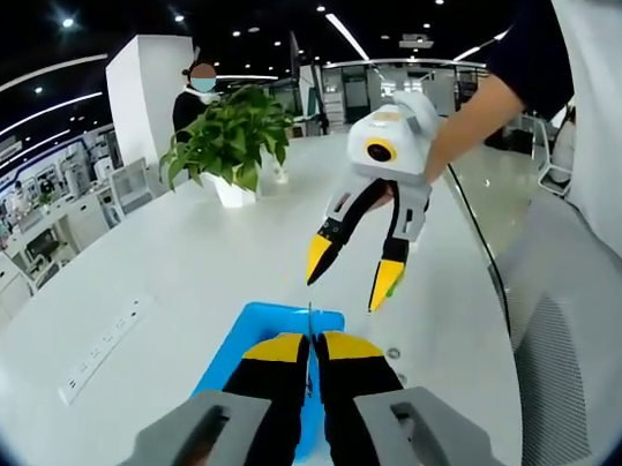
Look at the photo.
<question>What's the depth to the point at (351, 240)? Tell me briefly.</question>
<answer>About 18.6 inches from the camera.</answer>
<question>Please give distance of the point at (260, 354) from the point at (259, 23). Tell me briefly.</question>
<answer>approx 176.4 inches</answer>
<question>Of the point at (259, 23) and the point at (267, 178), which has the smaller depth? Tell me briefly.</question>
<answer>Looks like the point at (267, 178).</answer>
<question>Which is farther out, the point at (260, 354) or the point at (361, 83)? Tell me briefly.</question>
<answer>I'd go with the point at (361, 83).</answer>
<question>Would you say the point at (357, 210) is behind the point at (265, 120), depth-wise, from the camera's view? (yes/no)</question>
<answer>No</answer>
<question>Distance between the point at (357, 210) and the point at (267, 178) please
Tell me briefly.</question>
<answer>About 29.2 inches, straight-line.</answer>
